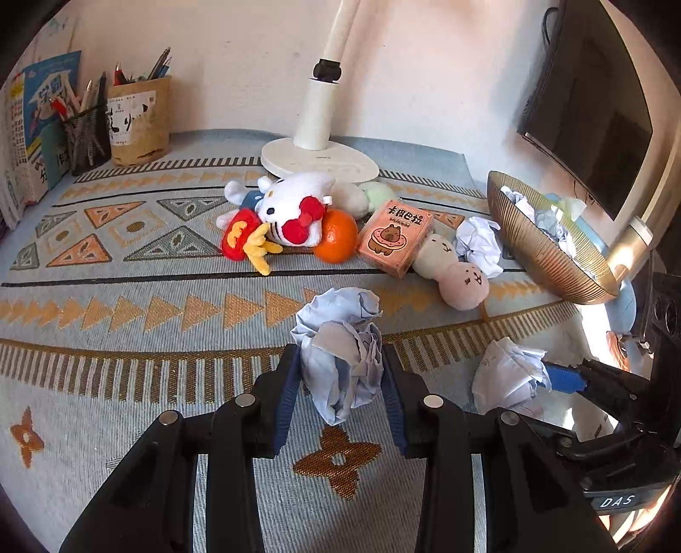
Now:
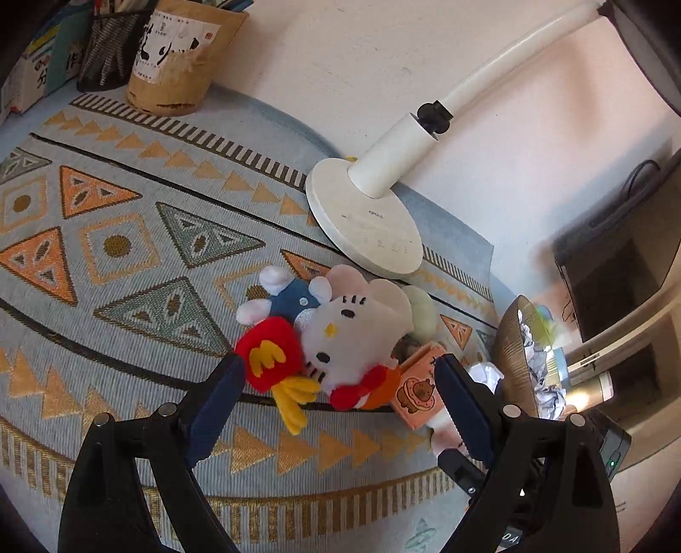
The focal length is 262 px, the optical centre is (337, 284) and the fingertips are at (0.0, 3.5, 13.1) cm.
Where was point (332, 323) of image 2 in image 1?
[271, 191]
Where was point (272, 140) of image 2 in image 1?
[228, 148]
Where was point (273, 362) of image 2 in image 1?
[240, 230]
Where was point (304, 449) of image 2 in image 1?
[291, 305]
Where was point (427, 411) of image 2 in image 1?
[401, 248]
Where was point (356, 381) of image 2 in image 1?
[298, 215]
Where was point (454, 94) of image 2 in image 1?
[329, 45]
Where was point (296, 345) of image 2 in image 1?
[253, 216]
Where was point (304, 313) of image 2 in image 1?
[259, 203]
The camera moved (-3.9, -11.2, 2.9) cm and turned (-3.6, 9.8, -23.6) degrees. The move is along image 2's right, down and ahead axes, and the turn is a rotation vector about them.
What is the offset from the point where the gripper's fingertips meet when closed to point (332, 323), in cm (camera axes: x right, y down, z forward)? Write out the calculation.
Match in image 1: (271, 191)
Lens distortion: small
Without the rotation = (271, 191) rotated by (3.6, -9.8, 23.6) degrees = (270, 138)
Shift in y = 138 - 323 = -185 px
Pixels from centre = 138 - 284 = -146 px
Depth = (focal length × move down - pixels from centre × move ahead) / shift = (262 × (-11.2) - (-146) × 2.9) / (-185) = (-2934.4 - (-423.4)) / (-185) = -2511 / (-185) = 13.6 cm
Right of the camera = (x - centre x) × depth / focal length = (332 - 337) × 13.6 / 262 = -0.3 cm
Down from the camera = (y - centre y) × depth / focal length = (323 - 284) × 13.6 / 262 = 2.0 cm
From the fingertips = (right, down, depth) - fingertips = (-0.3, 2.0, 13.6) - (0.0, 3.5, 13.1) = (-0.3, -1.5, 0.5) cm
Would closing now pinch that exact spot? maybe
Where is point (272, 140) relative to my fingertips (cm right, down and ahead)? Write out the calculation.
Match in image 1: (228, 148)
Lens distortion: too large to triangulate
Depth by eye ≈ 25.1 cm
Right of the camera ≈ -7.2 cm
Down from the camera ≈ -15.9 cm
From the fingertips = (right, down, depth) - fingertips = (-7.2, -15.9, 25.1) - (0.0, 3.5, 13.1) = (-7.2, -19.4, 12.0) cm
Would closing now pinch that exact spot? no
